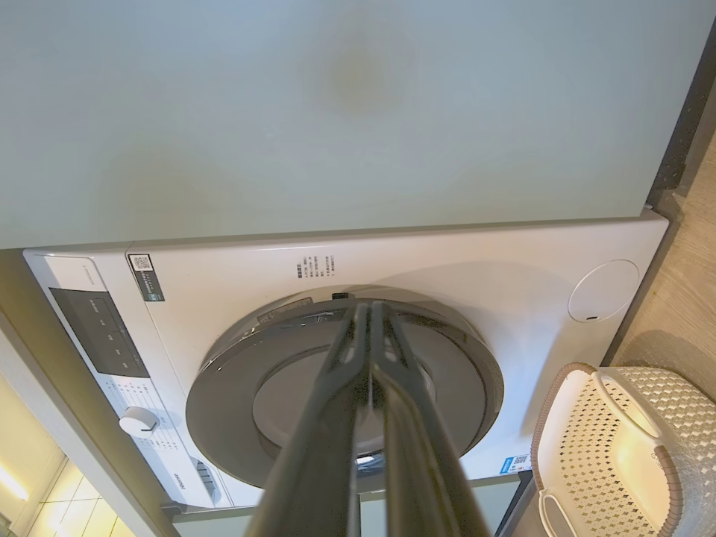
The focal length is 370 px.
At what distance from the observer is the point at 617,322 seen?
21.88 inches

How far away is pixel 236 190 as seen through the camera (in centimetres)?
38.5

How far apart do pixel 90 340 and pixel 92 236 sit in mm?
155

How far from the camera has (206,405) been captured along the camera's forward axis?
19.62 inches

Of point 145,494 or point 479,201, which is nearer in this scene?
point 479,201

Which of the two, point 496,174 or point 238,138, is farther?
point 496,174

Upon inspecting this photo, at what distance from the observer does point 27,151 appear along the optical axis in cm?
34.1

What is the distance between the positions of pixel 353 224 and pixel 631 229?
37.1 cm

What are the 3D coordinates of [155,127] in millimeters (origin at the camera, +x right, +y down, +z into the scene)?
(-191, -133, 347)

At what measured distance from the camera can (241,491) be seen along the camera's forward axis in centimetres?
69.9

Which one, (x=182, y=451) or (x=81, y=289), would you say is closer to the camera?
(x=81, y=289)

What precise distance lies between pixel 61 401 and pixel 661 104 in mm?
808

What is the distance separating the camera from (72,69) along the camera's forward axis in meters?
0.31

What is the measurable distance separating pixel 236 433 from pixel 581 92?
0.65 meters

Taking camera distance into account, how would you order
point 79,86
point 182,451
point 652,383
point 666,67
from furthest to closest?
point 182,451 → point 652,383 → point 666,67 → point 79,86

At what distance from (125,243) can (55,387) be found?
22.5 cm

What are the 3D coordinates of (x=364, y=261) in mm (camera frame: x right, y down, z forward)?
(8, -8, 446)

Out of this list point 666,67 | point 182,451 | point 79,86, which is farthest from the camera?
point 182,451

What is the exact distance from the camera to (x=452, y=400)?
560mm

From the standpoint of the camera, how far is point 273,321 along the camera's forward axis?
42.6cm

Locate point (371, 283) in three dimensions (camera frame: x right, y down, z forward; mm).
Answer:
(17, 20, 466)

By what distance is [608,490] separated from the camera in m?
0.58

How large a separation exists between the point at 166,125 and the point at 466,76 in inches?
11.51
